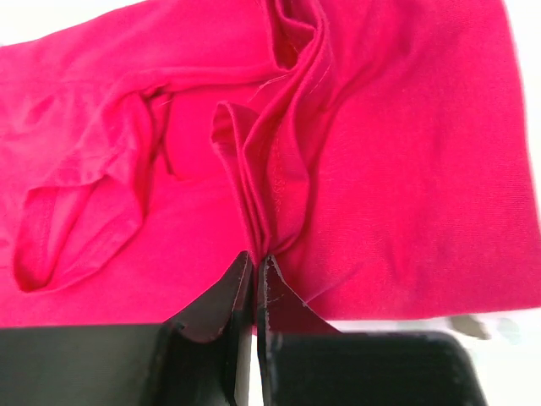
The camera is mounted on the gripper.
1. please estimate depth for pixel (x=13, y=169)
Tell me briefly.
The distance from the camera to pixel (x=13, y=169) is 26.0 cm.
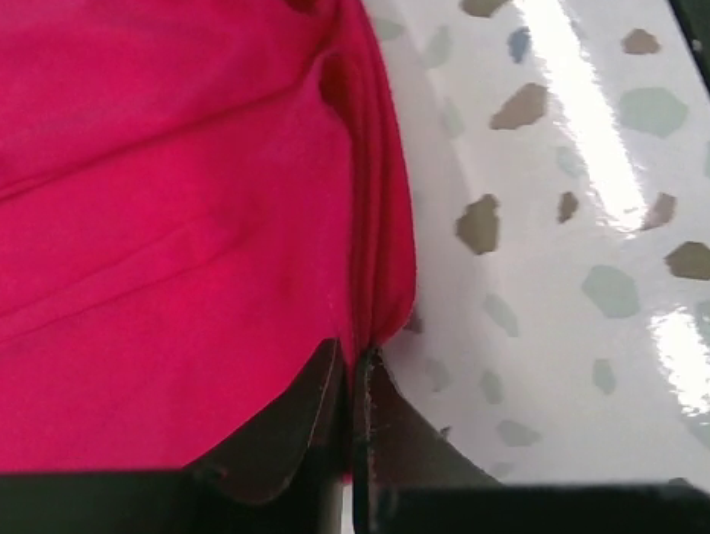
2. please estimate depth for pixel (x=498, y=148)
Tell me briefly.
The distance from the camera to pixel (x=498, y=148) is 19.3 cm.
